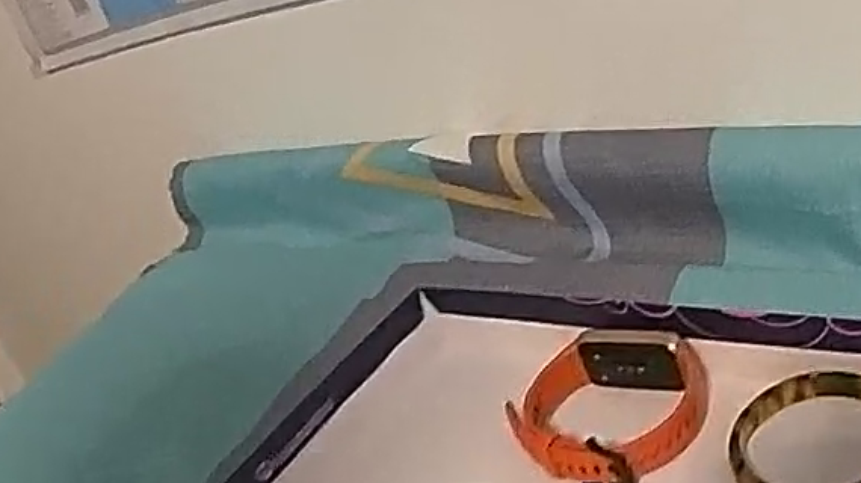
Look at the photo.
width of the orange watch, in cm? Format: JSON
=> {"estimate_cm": 6.9}
